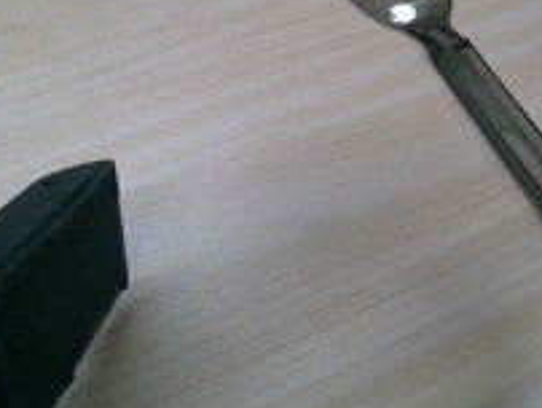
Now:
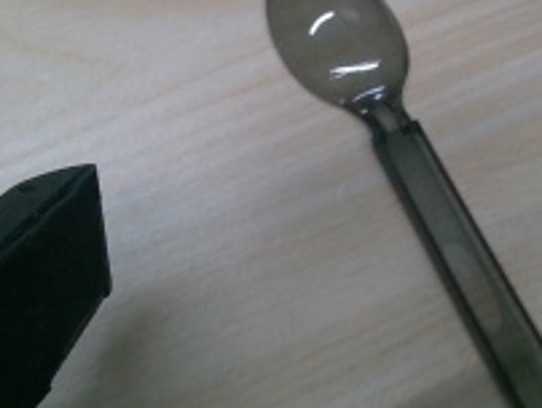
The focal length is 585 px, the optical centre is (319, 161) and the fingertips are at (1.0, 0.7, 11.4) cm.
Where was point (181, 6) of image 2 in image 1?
out of view
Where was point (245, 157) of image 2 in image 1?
[325, 65]
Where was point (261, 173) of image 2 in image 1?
[339, 77]
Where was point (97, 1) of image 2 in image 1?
out of view
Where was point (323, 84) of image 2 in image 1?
[382, 12]
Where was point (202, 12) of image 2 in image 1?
out of view
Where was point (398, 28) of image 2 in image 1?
out of view
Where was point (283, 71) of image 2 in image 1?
[346, 2]
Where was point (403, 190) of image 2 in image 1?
[462, 92]
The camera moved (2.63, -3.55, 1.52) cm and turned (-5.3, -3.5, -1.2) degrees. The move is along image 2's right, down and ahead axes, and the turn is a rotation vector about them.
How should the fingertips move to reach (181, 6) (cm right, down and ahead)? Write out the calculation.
Same point in image 1: out of view, so can't triangulate
Depth ~ 14.1 cm
Right of the camera = (x - centre x) * depth / focal length = (181 - 319) * 14.1 / 585 = -3.3 cm
Down from the camera = (y - centre y) * depth / focal length = (6 - 161) * 14.1 / 585 = -3.7 cm
From the fingertips = (right, down, depth) - fingertips = (-3.3, -3.7, 14.1) - (1.0, 0.7, 11.4) = (-4.3, -4.4, 2.7) cm
Is that point where the fingertips would close? no
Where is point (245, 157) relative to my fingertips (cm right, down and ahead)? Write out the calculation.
Same point in image 1: (325, 65)
Lens distortion: small
With the camera's turn undone = (325, 65) rotated by (5.3, 3.5, 1.2) degrees = (364, 9)
Disparity in y = 9 - 157 = -148 px
Pixels from centre = 9 - 161 = -152 px
Depth = (focal length * move down - pixels from centre * move ahead) / disparity = (585 * (-3.55) - (-152) * 1.52) / (-148) = (-2076.75 - (-231.04)) / (-148) = -1845.71 / (-148) = 12.5 cm
Right of the camera = (x - centre x) * depth / focal length = (245 - 319) * 12.5 / 585 = -1.6 cm
Down from the camera = (y - centre y) * depth / focal length = (157 - 161) * 12.5 / 585 = -0.1 cm
From the fingertips = (right, down, depth) - fingertips = (-1.6, -0.1, 12.5) - (1.0, 0.7, 11.4) = (-2.6, -0.8, 1.1) cm
Is that point where the fingertips would close? maybe
